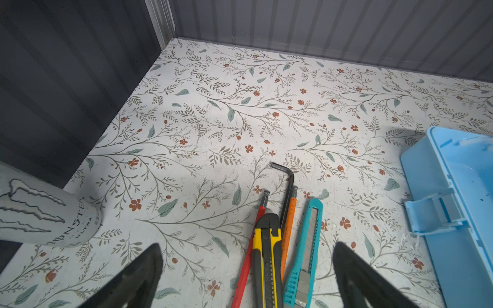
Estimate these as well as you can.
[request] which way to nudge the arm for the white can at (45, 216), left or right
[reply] Left
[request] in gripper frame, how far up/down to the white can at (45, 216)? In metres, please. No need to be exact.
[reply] Down 0.05 m
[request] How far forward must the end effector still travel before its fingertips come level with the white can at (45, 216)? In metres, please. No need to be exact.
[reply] 0.08 m
